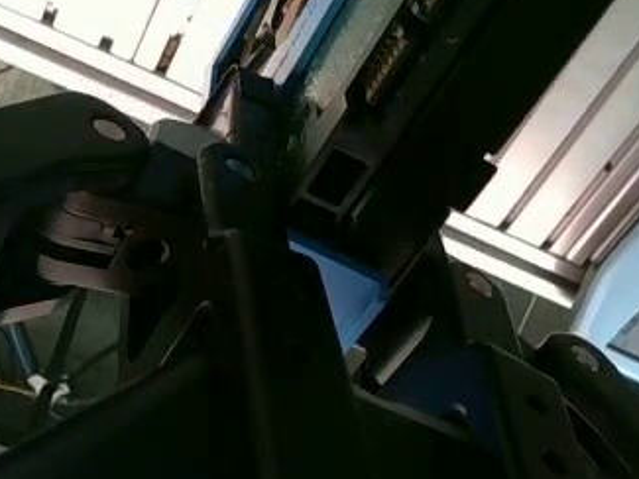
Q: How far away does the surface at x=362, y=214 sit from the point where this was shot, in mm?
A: about 116 millimeters
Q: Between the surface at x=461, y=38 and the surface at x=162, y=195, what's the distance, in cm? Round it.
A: about 5 centimeters
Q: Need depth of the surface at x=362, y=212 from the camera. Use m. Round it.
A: about 0.12 meters
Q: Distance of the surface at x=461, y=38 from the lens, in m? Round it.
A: about 0.10 meters
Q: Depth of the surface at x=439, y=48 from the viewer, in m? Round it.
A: about 0.10 meters
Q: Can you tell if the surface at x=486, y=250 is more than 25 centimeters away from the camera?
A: yes
